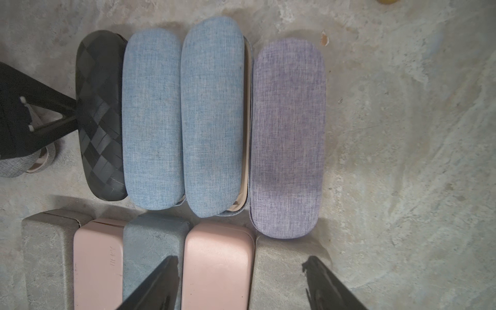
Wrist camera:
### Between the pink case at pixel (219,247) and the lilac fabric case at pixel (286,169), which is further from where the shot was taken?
the pink case

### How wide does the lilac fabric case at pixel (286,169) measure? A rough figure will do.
approx. 6cm

